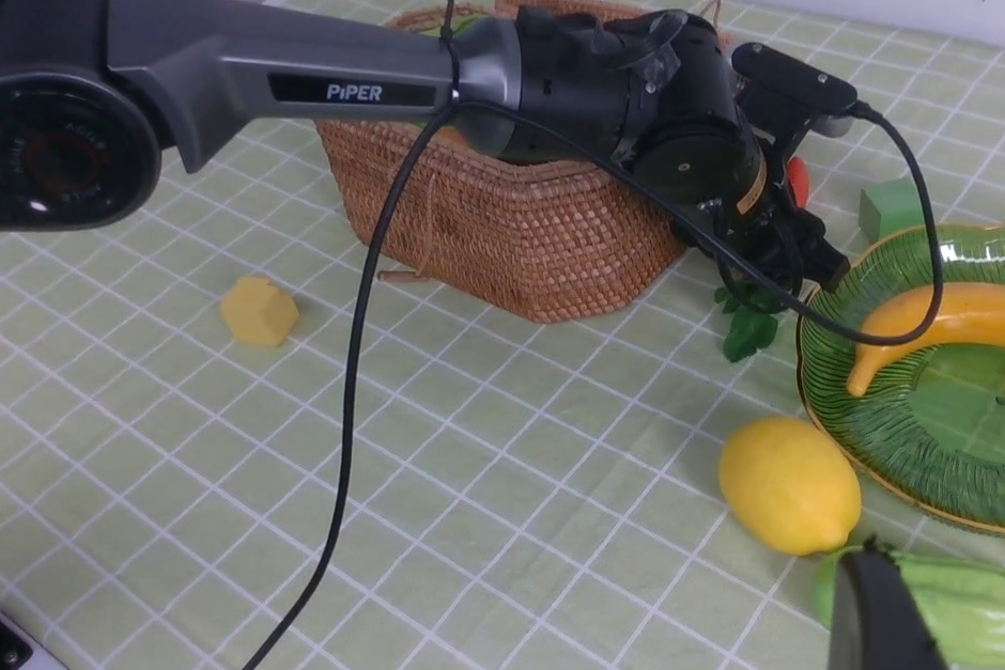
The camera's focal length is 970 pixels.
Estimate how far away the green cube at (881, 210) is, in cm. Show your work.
Real size ≈ 4.0 cm
Edge pixels: (859, 217), (917, 199)
Size in the image = √((917 - 859)² + (217 - 199)²) = 61 px
Distance from the camera = focal length · real size / size in the image = 970 · 4.0 / 61 = 63.6 cm
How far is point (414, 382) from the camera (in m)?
0.67
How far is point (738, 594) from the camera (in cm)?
52.9
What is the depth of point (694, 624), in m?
0.52
